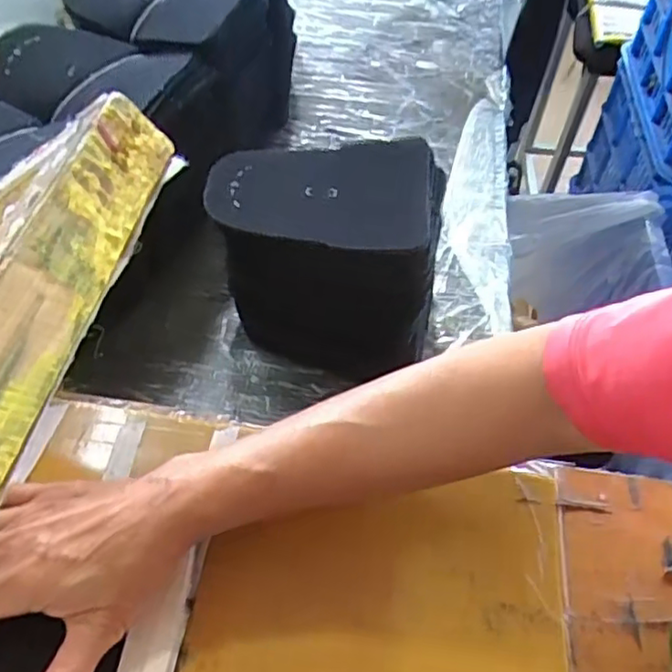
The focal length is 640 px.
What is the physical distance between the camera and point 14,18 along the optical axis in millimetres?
562

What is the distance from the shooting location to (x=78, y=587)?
1.016ft

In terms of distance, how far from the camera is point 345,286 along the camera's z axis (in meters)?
0.42

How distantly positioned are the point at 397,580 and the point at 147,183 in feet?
0.81

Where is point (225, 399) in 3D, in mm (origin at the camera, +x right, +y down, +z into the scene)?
(-81, 47, 472)

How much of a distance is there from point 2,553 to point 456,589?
23.7 centimetres

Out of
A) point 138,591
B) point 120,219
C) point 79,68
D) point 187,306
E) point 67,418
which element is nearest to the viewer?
point 120,219

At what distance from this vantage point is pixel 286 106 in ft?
2.15

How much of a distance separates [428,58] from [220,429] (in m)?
0.53

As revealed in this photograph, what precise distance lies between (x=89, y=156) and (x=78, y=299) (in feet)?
0.17

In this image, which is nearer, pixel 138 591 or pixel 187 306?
pixel 138 591

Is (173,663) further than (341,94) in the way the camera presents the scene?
No

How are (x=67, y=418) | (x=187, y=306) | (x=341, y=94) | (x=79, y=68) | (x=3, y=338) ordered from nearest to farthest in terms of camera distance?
(x=3, y=338), (x=67, y=418), (x=79, y=68), (x=187, y=306), (x=341, y=94)

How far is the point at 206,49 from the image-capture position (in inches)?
18.27

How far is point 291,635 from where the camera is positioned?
1.088 feet

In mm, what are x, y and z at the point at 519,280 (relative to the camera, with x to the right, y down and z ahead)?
(296, -89, 1040)

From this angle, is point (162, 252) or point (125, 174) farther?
point (162, 252)

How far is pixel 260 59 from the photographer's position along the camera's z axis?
55.8 centimetres

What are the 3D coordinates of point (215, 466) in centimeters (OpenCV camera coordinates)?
(-6.3, 6.8, 33.6)

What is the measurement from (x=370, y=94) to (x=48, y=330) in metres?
0.59

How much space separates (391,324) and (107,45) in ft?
1.00

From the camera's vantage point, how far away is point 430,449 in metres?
0.33

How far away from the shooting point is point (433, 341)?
50.2cm
